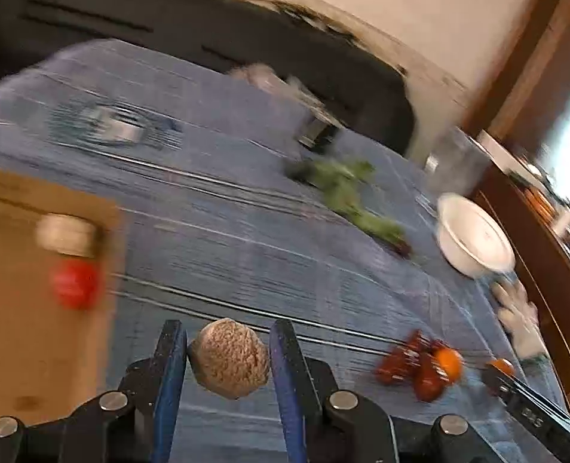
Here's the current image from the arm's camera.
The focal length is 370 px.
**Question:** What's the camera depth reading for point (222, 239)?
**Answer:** approx. 31.8 cm

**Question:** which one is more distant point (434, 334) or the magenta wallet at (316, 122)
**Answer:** I don't see a magenta wallet.

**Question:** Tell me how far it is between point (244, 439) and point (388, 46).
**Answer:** approx. 162.5 cm

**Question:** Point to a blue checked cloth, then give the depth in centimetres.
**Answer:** (230, 203), 36.2 cm

